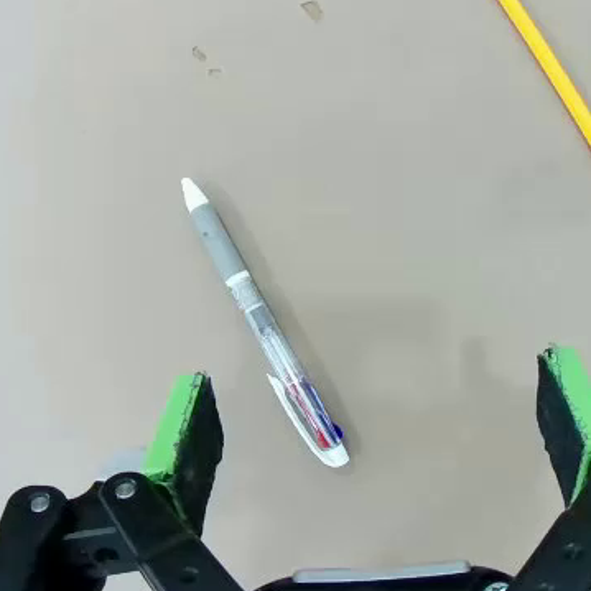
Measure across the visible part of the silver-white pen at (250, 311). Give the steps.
Physical size ≈ 13.8 cm
Opposite edges: (183, 192), (339, 467)
Size in pixels = sqrt((339 - 183)^2 + (467 - 192)^2) = 316 px
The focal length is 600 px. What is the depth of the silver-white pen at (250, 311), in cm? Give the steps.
Distance from the camera = focal length * physical size / size in pixels = 600 * 13.8 / 316 = 26.2 cm
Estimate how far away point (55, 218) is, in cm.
28.1
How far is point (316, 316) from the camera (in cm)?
25.4
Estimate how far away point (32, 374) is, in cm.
27.4
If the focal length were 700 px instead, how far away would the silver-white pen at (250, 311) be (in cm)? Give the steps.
Distance from the camera = focal length * physical size / size in pixels = 700 * 13.8 / 316 = 30.6 cm
